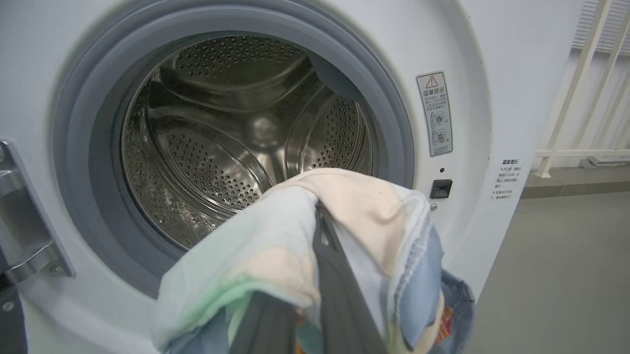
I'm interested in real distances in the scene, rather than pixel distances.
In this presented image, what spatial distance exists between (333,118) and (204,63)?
29.4cm

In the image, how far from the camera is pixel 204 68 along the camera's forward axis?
48.9cm

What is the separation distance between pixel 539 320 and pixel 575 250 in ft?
1.522

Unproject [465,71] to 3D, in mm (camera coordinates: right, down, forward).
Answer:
(140, -91, 220)

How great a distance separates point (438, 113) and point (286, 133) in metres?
0.383

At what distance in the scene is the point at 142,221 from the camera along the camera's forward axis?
0.311 meters

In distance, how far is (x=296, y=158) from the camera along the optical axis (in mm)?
595

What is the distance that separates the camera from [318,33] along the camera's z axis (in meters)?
0.193

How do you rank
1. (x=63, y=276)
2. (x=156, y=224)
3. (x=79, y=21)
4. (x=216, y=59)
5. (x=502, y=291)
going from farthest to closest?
(x=502, y=291) → (x=216, y=59) → (x=156, y=224) → (x=63, y=276) → (x=79, y=21)

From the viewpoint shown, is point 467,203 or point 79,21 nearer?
point 79,21

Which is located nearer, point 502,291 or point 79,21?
point 79,21

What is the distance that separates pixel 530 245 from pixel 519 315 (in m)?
0.380

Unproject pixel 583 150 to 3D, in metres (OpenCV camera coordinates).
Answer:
(1.537, -0.111, 1.310)

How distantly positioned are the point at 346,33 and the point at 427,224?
0.169m

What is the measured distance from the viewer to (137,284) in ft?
0.885

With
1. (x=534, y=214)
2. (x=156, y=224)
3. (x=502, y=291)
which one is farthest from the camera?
(x=534, y=214)

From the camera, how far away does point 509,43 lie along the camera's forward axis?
20.4cm

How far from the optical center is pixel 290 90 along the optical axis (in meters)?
0.532

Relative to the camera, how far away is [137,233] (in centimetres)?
28.9

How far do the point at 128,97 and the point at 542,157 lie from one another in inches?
70.37

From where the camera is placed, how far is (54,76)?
17.5 centimetres

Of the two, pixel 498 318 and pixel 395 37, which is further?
pixel 498 318

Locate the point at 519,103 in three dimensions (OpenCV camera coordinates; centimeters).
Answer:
(19.8, -6.4, 22.8)
